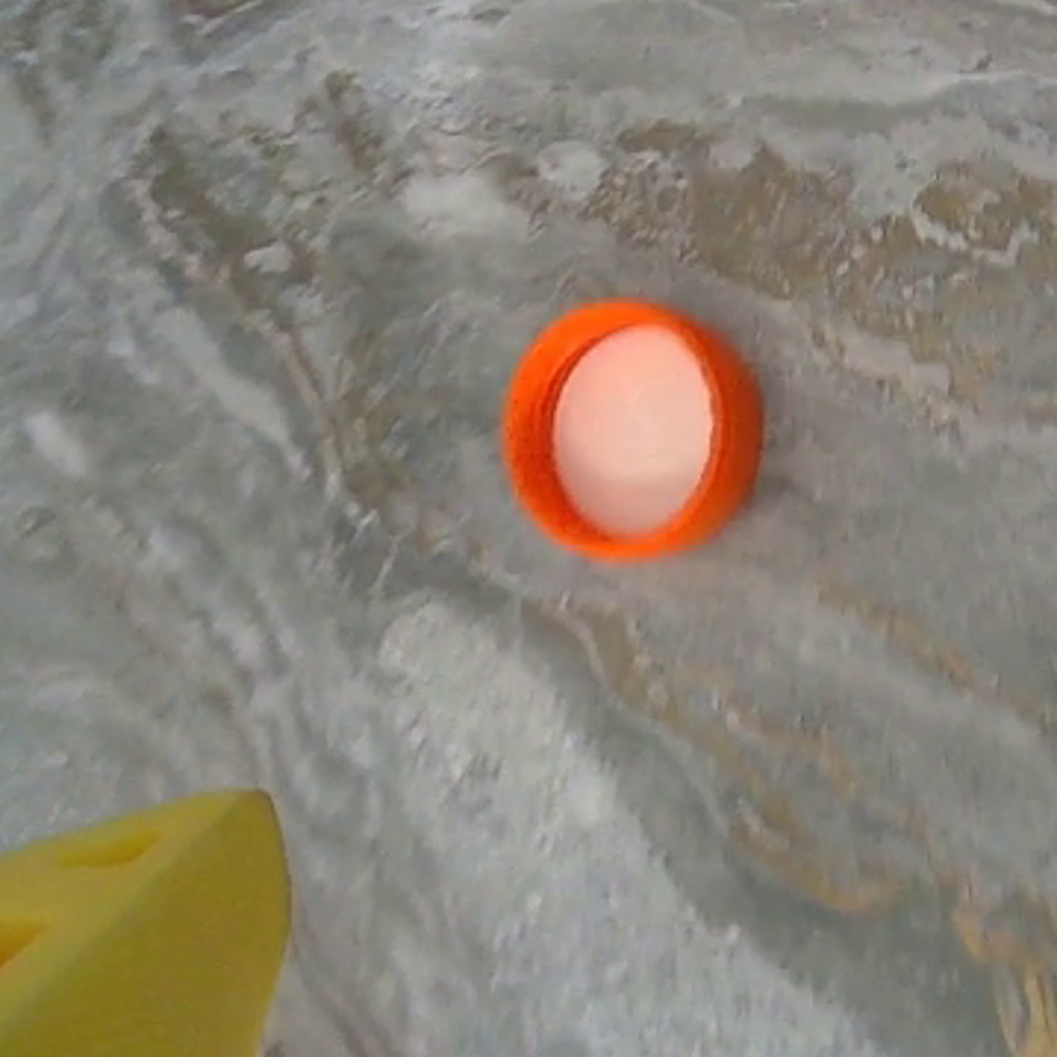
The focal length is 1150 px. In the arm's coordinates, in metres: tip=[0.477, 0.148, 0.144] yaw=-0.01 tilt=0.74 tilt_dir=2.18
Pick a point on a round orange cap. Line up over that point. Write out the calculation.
Round orange cap: at (634, 428)
Where the gripper would land: (1031, 689)
Gap right in the image: about -0.076 m
Gap up in the image: about 0.052 m
Image right, in the arm's axes = (cos(yaw), sin(yaw)) = (cos(-0.01), sin(-0.01)) = (1.000, -0.010)
Image up, in the arm's axes = (-sin(yaw), cos(yaw)) = (0.010, 1.000)
Move = gap right * image right + gap up * image up = -0.076 * (1.000, -0.010) + 0.052 * (0.010, 1.000) = (-0.075, 0.053) m
New position = tip + move = (0.477, 0.148) + (-0.075, 0.053) = (0.402, 0.201) m
Length of the move = sqrt((-0.075)^2 + 0.053^2) = 0.092 m
Lined up to begin with (within 0.02 m)? 0.092 >= 0.02, so no
